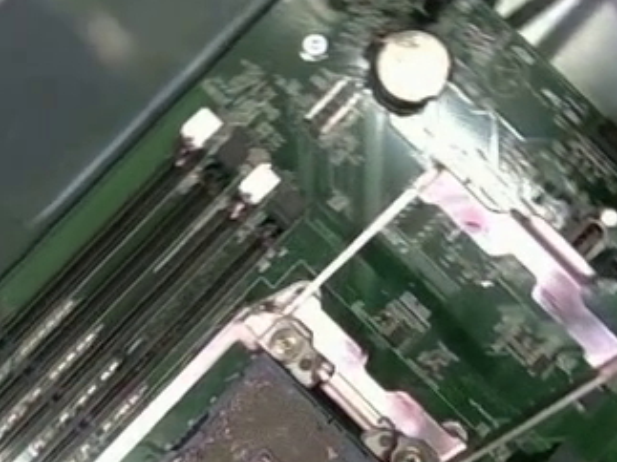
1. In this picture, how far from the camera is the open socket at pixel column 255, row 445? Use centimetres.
20
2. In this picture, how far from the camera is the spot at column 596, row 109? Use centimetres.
22
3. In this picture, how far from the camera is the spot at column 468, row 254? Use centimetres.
21
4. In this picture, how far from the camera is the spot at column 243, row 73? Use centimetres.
21
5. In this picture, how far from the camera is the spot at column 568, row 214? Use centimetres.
22
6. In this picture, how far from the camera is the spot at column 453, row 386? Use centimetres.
21
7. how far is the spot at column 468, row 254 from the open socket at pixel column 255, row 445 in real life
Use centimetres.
8
